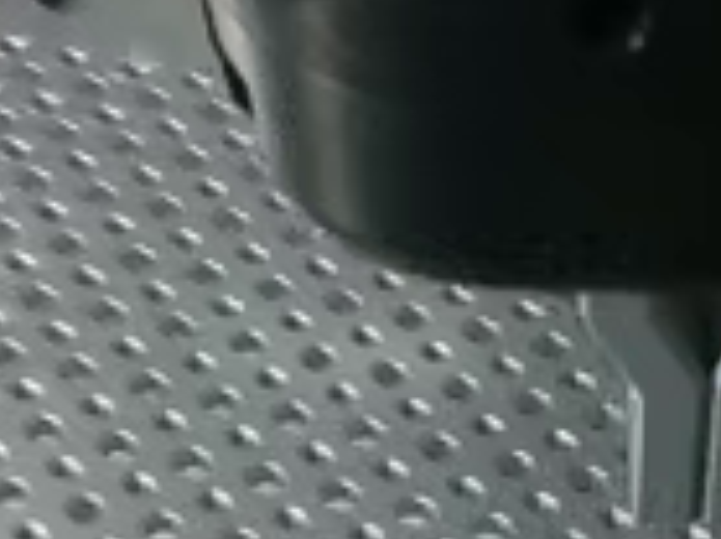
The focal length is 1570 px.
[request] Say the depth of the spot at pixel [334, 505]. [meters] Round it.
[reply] about 0.41 m
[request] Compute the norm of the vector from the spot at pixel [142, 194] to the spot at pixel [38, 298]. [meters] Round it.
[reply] about 0.04 m
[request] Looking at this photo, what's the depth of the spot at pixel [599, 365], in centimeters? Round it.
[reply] about 42 cm
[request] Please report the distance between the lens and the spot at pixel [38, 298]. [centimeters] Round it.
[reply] about 45 cm
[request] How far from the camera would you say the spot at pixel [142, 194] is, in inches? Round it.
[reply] about 19 in
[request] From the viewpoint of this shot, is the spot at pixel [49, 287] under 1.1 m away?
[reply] yes
